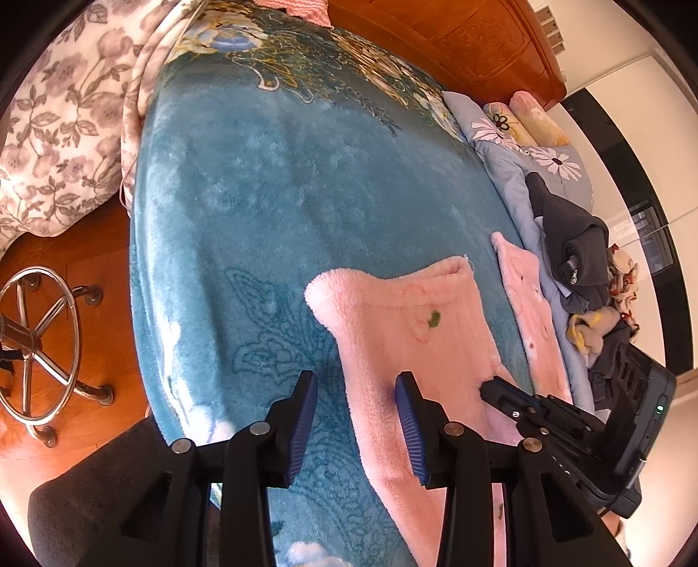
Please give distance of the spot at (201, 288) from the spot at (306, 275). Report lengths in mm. ~59 millimeters
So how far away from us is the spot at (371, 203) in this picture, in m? ~0.202 meters
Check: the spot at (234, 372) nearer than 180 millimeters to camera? yep
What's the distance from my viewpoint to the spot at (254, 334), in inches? ~4.8 inches
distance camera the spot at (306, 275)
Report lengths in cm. ~14.8 centimeters
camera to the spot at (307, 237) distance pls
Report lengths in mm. ~156 millimeters
